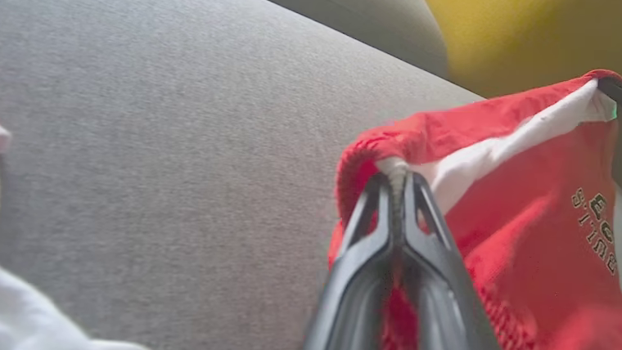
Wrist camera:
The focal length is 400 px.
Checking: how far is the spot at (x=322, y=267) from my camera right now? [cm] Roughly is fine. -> Around 18 centimeters.
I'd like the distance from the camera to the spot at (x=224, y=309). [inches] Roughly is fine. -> Somewhere near 6 inches.
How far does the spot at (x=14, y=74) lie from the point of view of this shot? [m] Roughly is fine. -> Approximately 0.16 meters.
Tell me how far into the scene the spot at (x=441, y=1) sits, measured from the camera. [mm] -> Close to 673 millimeters.
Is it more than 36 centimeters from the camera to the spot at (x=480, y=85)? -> yes
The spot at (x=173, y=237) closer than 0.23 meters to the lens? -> yes
